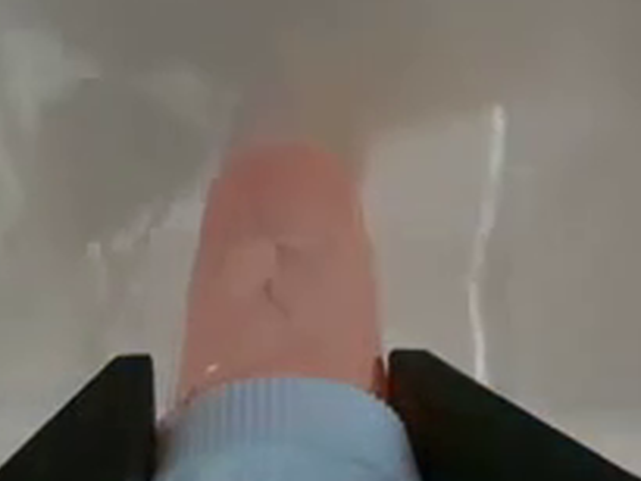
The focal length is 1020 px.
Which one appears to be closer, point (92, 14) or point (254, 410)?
point (254, 410)

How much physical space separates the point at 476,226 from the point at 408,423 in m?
0.071

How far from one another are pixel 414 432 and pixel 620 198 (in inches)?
3.10

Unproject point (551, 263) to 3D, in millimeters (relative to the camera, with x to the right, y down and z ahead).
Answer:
(36, 4, 166)

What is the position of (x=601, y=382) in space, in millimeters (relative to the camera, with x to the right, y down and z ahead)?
(46, 23, 175)

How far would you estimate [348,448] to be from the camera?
0.088 m

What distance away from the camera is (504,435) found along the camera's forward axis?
86 mm

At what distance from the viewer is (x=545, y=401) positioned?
0.583ft

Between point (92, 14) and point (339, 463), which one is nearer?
point (339, 463)

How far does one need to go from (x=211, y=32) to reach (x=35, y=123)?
1.25 inches

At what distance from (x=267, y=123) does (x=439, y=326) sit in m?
0.045

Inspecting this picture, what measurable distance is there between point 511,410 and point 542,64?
0.240 feet

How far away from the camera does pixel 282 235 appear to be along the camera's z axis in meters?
0.121

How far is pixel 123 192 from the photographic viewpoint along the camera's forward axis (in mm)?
162

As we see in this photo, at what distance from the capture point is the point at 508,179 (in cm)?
16.0

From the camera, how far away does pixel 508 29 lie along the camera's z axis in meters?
0.149

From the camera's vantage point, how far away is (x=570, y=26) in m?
0.149

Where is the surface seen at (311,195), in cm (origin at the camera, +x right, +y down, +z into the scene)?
(-0.2, -0.6, 13.3)

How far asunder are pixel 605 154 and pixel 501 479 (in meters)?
0.089

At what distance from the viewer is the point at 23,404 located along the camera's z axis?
18.2 cm
